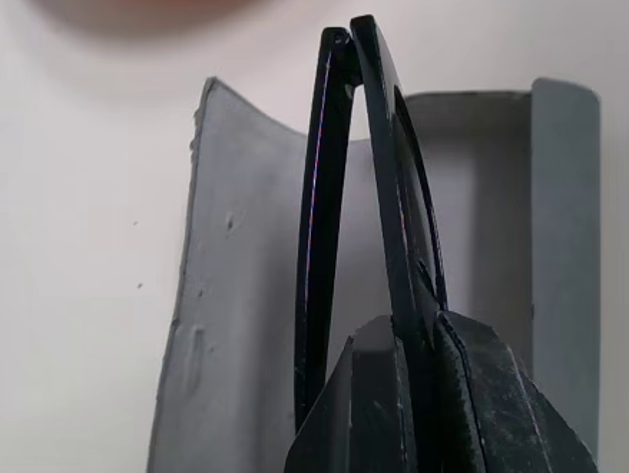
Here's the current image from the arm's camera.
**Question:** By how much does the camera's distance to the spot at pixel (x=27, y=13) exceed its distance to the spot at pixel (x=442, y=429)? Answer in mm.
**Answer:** 208

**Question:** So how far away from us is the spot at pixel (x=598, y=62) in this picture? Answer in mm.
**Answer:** 167

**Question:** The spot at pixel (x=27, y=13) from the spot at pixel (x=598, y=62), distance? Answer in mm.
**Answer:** 248

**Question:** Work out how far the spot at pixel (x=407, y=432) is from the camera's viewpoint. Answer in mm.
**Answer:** 63

